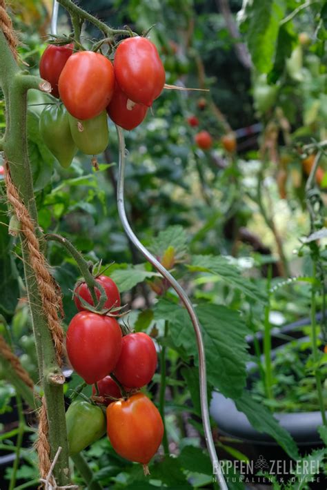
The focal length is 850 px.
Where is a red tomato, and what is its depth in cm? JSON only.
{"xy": [93, 345], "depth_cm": 69.2}
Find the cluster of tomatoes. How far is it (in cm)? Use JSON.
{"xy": [112, 379], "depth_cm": 77.1}
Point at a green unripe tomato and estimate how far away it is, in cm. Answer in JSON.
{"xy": [58, 134], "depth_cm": 71.8}
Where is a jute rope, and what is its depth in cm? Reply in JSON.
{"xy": [38, 267], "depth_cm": 70.5}
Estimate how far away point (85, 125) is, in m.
0.701
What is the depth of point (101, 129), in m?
0.706
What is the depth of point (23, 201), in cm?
71.9
